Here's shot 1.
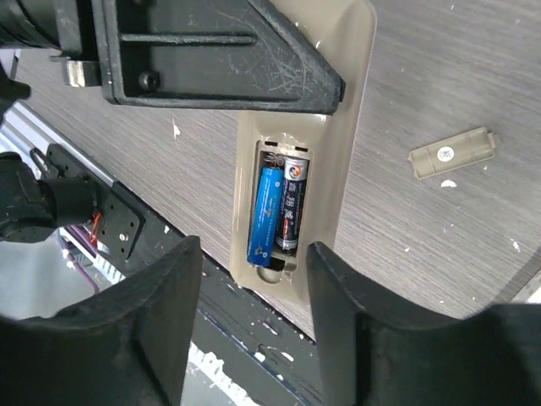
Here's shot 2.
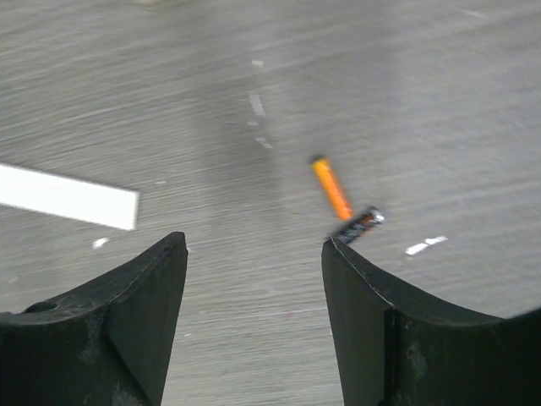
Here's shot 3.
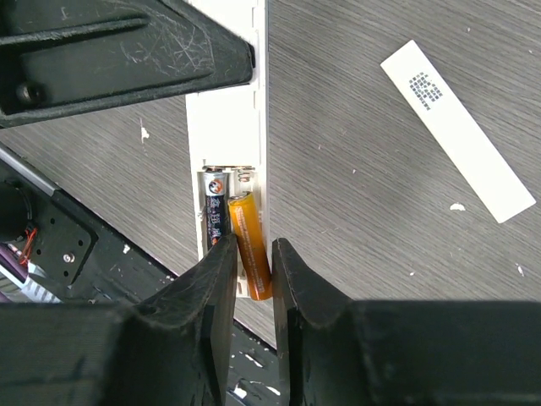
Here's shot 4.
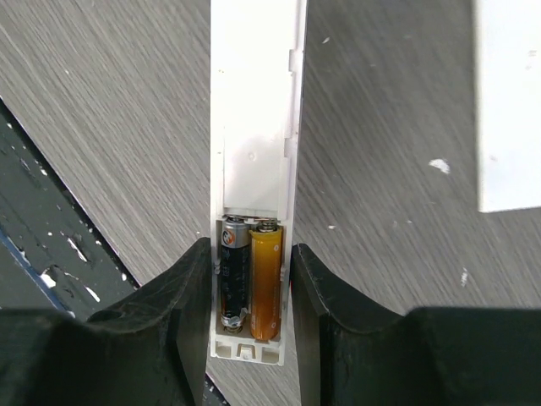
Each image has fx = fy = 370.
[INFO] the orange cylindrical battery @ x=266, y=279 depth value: 12.9 cm
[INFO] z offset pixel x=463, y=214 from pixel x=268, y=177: 6.7 cm
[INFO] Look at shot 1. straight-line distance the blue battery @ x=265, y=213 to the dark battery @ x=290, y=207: 1.1 cm
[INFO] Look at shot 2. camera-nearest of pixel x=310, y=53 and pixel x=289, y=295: pixel x=310, y=53
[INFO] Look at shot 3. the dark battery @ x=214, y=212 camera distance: 14.0 cm
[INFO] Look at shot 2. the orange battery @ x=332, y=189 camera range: 23.9 cm
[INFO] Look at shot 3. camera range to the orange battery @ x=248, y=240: 14.0 cm
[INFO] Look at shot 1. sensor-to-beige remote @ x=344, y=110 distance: 13.8 cm
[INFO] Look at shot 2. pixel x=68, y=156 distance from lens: 25.5 cm
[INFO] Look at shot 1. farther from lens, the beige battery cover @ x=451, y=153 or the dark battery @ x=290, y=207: the beige battery cover
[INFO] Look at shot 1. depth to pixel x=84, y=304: 7.9 cm
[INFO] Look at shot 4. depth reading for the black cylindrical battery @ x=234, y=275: 13.0 cm
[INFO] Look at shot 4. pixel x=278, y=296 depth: 13.2 cm
